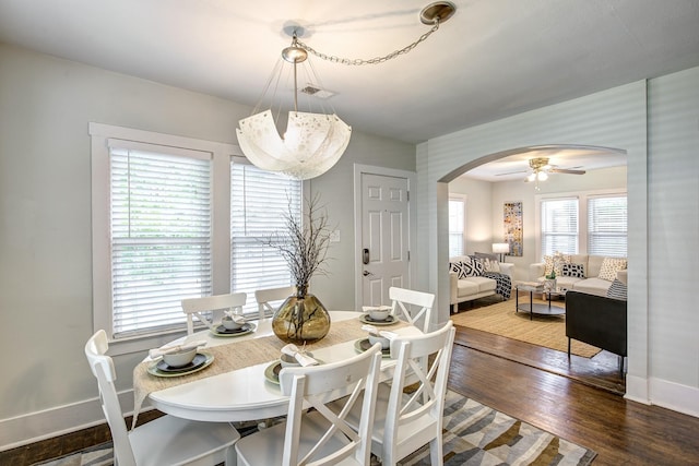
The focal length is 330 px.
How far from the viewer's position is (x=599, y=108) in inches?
114

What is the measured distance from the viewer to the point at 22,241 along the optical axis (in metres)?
2.17

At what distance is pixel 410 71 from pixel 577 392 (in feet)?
9.85

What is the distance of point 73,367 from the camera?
2.33 m

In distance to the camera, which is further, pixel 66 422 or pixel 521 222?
pixel 521 222

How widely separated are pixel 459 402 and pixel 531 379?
902 millimetres

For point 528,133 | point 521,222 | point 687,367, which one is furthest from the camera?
point 521,222

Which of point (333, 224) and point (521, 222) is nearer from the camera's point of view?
point (333, 224)

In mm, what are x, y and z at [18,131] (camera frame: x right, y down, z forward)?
(-2170, -665, 2162)

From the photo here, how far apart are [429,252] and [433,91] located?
2.23 m

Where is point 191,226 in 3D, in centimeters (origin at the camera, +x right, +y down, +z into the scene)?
(-134, -6, 280)

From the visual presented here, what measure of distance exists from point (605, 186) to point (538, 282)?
8.17 ft

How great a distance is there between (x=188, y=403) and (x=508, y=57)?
2725mm

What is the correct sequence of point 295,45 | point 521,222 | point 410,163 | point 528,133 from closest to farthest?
point 295,45, point 528,133, point 410,163, point 521,222

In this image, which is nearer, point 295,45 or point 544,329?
point 295,45

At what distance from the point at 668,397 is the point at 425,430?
2.36m

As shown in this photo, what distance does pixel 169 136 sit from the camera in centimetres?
268

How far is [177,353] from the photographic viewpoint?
158 cm

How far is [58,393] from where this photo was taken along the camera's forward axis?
2.28 metres

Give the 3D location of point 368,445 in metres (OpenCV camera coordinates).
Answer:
(0.08, 0.88, 1.37)

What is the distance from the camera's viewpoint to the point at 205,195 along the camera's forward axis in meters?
2.88

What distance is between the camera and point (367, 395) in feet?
4.32

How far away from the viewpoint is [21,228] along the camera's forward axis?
2162 mm
